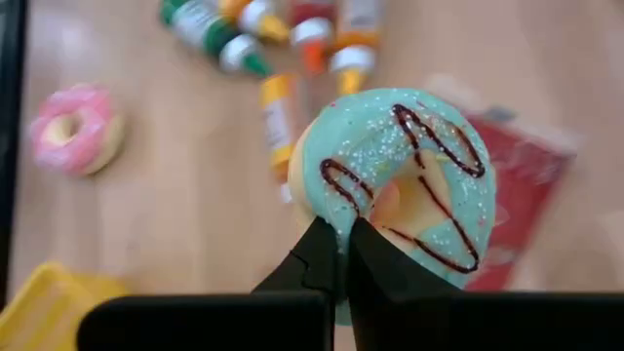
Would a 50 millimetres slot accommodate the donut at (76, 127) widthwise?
No
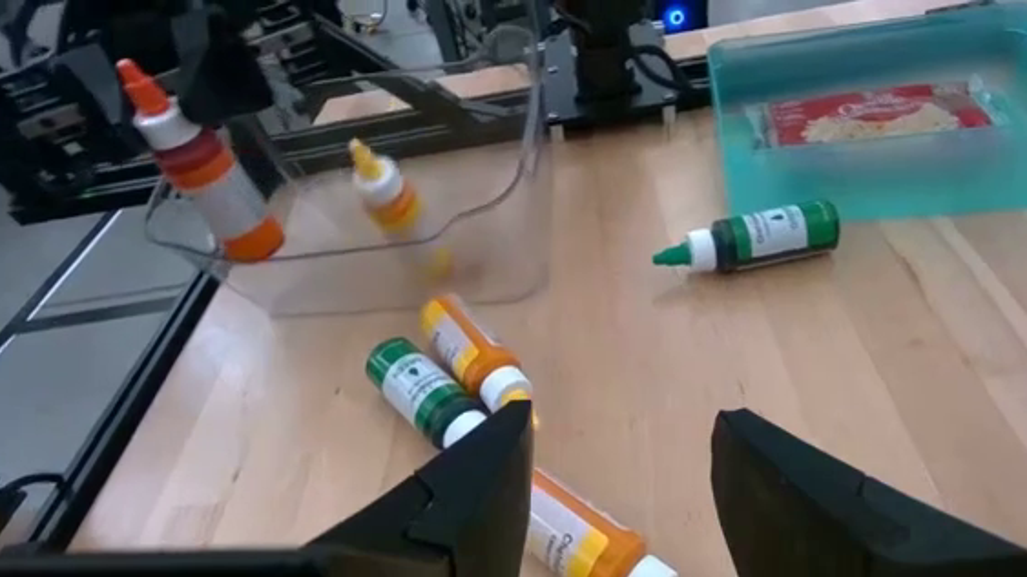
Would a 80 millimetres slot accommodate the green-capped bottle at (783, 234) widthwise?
Yes
